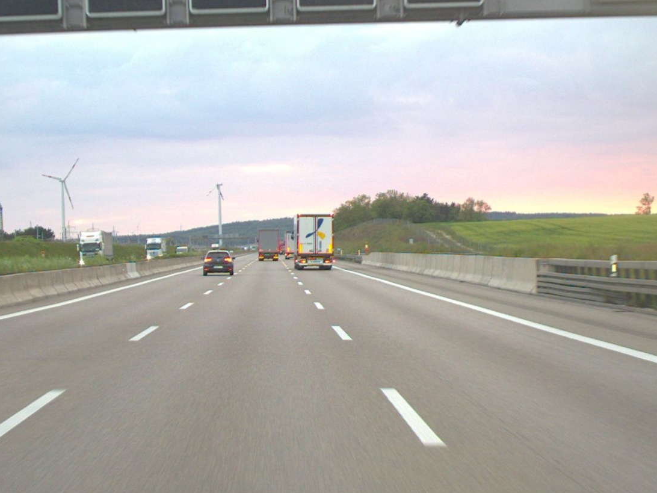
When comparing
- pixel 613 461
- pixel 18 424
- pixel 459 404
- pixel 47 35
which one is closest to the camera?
pixel 613 461

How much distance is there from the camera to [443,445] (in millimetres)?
17293

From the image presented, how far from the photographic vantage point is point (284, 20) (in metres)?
36.2

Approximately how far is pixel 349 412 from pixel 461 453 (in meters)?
4.03

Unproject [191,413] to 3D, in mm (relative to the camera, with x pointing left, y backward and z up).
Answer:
(1359, -20438, -1646)

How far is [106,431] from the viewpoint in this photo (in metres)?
18.5

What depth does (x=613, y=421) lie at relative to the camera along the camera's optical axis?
19.5 metres

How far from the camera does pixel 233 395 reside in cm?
2357

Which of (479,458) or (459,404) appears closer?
(479,458)

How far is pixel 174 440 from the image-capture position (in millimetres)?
17771

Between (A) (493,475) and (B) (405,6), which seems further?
(B) (405,6)

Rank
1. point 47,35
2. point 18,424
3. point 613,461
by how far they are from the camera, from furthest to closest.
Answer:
point 47,35
point 18,424
point 613,461

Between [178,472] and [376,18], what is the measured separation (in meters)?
22.1

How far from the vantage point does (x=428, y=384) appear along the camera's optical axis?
82.6 feet

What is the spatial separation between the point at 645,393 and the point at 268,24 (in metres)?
14.5

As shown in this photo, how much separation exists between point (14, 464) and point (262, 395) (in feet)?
26.7

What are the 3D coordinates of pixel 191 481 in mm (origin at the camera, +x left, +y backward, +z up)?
(967, -14528, -1646)

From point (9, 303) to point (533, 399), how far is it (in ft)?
105

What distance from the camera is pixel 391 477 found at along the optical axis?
48.4ft

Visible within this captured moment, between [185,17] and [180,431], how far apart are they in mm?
18305

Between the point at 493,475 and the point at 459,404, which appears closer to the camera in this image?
the point at 493,475

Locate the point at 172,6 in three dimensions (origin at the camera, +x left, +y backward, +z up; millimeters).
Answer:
(2724, -36154, 4184)

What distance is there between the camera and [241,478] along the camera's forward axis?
1468 centimetres
